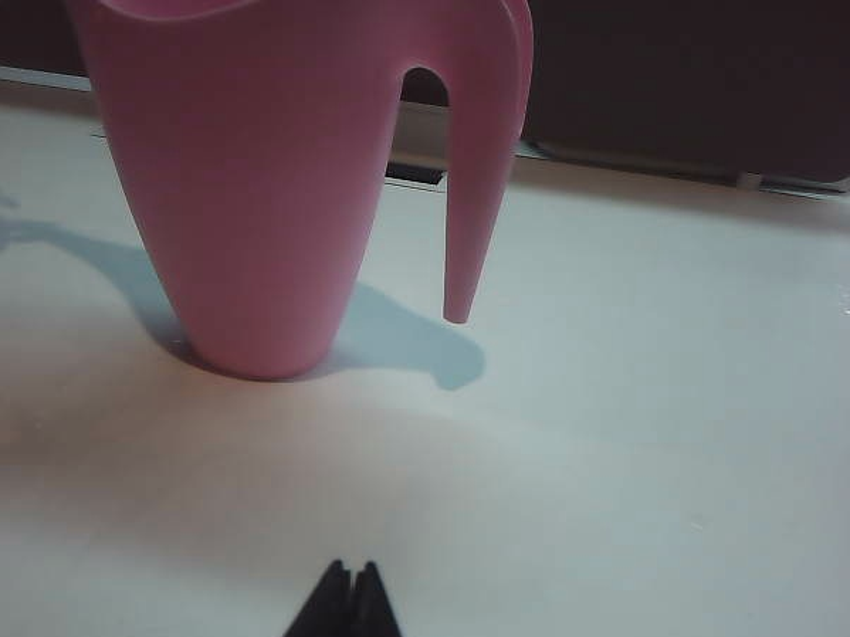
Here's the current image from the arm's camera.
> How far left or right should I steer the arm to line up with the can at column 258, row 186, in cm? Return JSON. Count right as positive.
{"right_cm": -6.0}
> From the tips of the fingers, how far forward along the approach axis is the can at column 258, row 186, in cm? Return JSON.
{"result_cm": 19.8}
